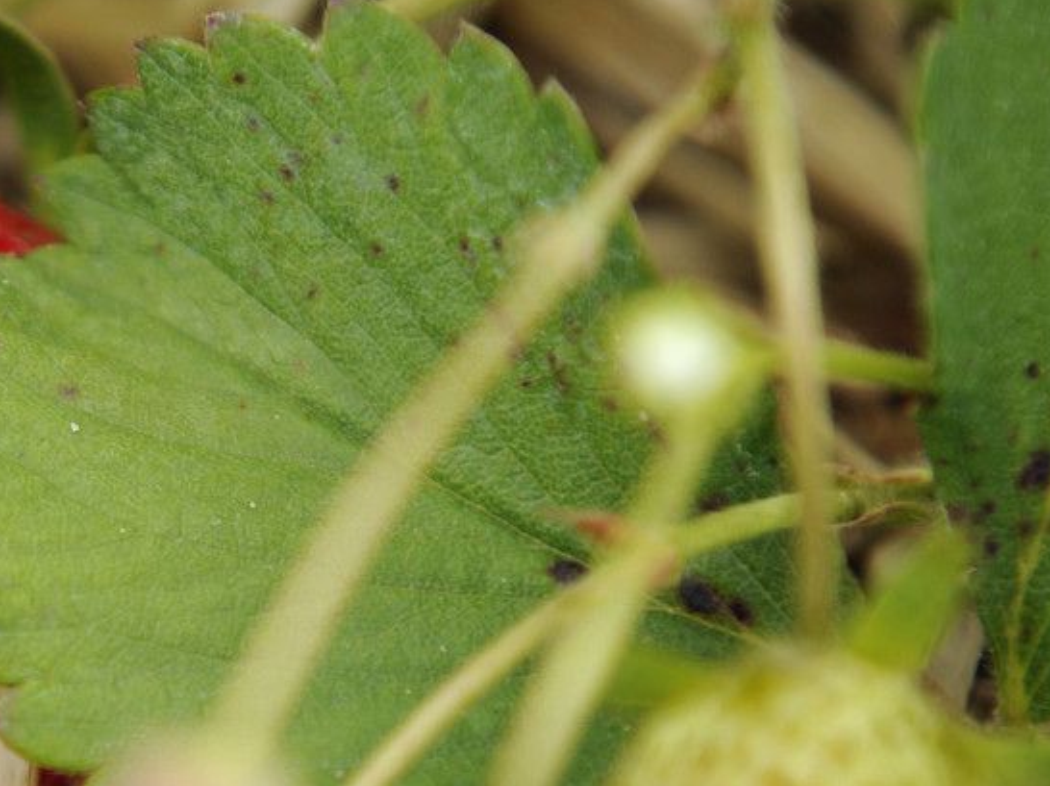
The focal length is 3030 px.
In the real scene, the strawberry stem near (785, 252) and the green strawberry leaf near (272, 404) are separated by 35 millimetres, point to point.
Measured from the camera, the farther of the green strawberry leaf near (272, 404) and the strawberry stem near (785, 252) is the green strawberry leaf.
